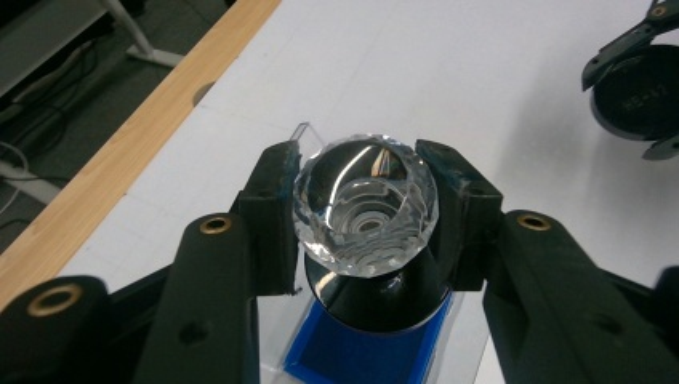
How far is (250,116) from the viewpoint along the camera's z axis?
358 millimetres

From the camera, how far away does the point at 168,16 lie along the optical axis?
5.748ft

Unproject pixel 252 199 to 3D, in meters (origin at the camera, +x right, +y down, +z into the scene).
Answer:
(-0.020, 0.002, 0.078)

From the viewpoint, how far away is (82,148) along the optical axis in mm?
1363

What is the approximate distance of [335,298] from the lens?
10.6 cm

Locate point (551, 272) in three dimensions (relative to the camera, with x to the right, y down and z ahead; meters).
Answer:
(0.038, 0.014, 0.062)

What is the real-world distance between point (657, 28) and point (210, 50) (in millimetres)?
443

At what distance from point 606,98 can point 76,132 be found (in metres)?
1.749

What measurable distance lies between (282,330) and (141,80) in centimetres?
163.0

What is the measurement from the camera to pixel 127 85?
1517 millimetres

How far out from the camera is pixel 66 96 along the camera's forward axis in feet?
5.058

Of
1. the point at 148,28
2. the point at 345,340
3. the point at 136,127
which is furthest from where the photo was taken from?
the point at 148,28

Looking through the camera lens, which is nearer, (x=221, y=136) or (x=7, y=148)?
(x=221, y=136)

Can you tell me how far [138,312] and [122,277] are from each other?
0.266 m

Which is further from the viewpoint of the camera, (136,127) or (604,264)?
(136,127)

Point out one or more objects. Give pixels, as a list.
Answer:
- faceted clear crystal knob (365,207)

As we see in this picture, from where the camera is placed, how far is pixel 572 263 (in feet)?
0.211

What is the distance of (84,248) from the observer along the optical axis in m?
0.309
